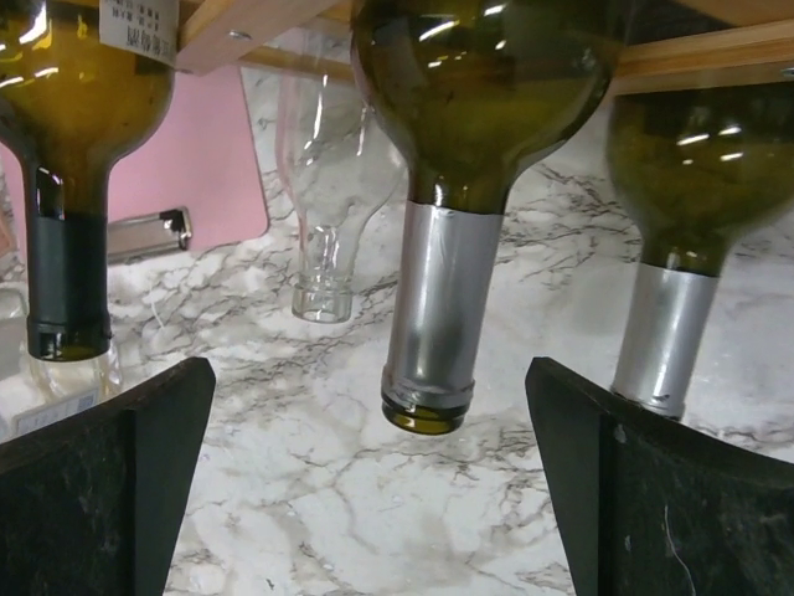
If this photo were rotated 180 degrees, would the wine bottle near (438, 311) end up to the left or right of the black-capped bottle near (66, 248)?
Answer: Left
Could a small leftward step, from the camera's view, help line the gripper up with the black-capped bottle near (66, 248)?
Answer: Yes
